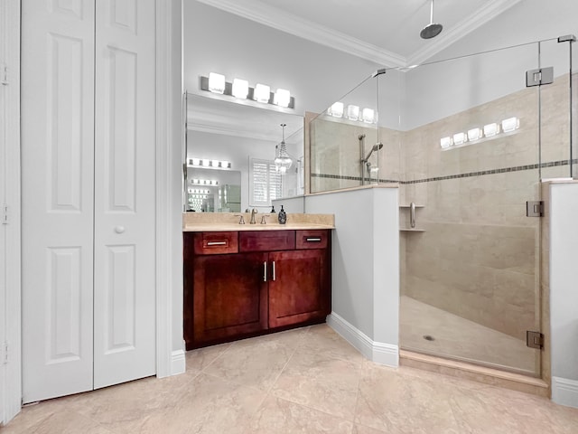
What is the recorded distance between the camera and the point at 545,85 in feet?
5.33

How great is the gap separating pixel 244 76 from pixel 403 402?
2.77m

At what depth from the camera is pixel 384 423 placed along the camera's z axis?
115 cm

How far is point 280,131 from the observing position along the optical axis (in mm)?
2584

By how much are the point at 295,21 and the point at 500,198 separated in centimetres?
252

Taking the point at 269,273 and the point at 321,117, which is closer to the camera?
the point at 269,273

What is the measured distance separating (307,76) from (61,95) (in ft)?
7.19

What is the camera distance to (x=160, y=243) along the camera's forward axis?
57.7 inches

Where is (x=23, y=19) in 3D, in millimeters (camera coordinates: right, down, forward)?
(-1282, -954, 1211)

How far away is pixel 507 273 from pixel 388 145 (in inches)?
57.3

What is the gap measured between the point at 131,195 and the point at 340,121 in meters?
2.02

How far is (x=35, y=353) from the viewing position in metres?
1.24

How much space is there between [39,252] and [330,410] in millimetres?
1639

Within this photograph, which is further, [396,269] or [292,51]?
[292,51]

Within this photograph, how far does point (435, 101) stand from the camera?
2646mm

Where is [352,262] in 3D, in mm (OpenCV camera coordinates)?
(493, 353, 1939)

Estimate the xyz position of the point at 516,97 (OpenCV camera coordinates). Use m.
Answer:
(1.72, -0.90, 1.89)

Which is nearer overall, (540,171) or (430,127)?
(540,171)

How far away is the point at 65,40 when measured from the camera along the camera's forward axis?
1.28 metres

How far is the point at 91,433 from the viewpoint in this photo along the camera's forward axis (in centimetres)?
108

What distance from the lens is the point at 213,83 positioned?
2277 mm
